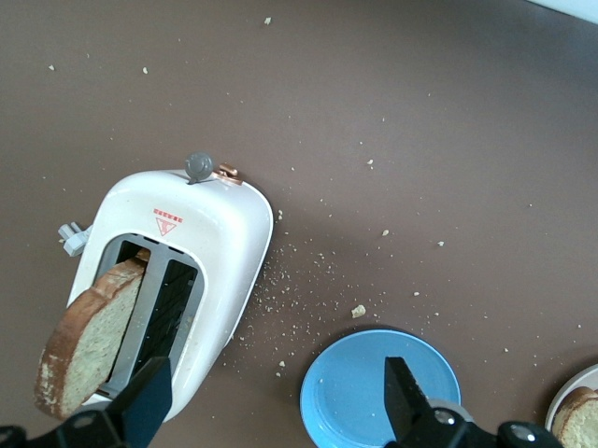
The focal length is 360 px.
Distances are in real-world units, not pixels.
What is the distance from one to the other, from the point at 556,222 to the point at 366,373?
29.5 cm

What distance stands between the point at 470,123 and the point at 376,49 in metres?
0.137

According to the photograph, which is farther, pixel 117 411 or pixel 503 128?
pixel 503 128

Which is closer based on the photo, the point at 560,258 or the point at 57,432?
the point at 57,432

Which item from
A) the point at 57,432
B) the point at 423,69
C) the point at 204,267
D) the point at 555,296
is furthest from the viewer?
the point at 555,296

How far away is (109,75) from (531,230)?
0.536 m

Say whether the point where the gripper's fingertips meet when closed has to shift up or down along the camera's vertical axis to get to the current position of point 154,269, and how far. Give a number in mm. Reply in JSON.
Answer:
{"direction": "up", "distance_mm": 28}

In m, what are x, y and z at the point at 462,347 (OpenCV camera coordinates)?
(0.203, 0.152, 0.457)

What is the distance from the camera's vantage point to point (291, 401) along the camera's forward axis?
1.578 ft

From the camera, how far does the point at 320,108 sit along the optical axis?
421mm

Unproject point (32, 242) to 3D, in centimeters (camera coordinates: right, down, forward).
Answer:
(-35.1, 1.8, 46.6)

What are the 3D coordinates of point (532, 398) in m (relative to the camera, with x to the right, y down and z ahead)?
(0.296, 0.219, 0.462)

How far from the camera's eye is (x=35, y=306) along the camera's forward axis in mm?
480

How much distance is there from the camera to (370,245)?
0.443 metres

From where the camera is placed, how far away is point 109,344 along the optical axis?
288 millimetres

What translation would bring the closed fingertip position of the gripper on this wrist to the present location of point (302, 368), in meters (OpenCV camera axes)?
(0.010, 0.121, 0.308)

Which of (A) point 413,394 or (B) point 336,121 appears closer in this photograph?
(A) point 413,394

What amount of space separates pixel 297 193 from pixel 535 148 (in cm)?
28.1

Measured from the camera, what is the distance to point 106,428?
0.332 ft

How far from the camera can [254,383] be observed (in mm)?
480

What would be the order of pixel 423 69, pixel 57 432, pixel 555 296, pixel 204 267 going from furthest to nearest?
pixel 555 296, pixel 423 69, pixel 204 267, pixel 57 432

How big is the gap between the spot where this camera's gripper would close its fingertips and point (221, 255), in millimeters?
142

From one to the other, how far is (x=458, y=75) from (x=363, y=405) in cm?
42.2

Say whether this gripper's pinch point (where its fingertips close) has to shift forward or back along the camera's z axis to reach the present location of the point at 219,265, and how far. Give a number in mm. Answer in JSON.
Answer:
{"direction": "forward", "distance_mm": 127}

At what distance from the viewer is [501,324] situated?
0.449 metres

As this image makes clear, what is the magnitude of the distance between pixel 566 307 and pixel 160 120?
54.6 centimetres

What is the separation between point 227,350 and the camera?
0.475 meters
